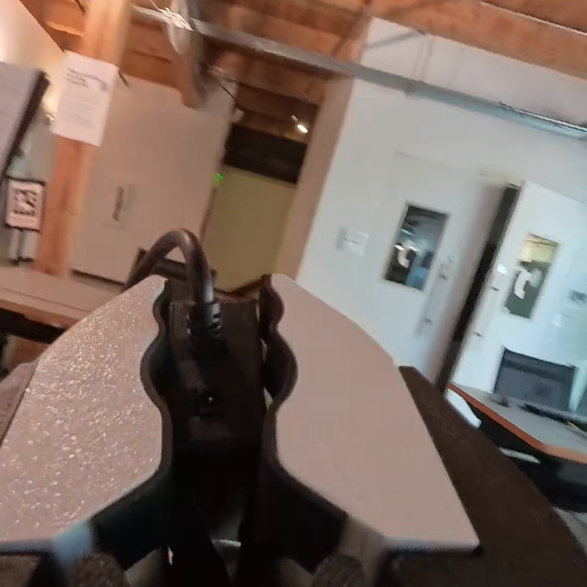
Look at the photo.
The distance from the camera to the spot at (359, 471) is seventy-four millimetres.
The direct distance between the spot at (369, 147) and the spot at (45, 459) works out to four thousand nine hundred fifty-four millimetres.
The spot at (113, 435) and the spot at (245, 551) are forty-six millimetres apart.
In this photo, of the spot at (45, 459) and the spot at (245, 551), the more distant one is the spot at (245, 551).
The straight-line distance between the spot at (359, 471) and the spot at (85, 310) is one thousand nine hundred twenty-one millimetres.
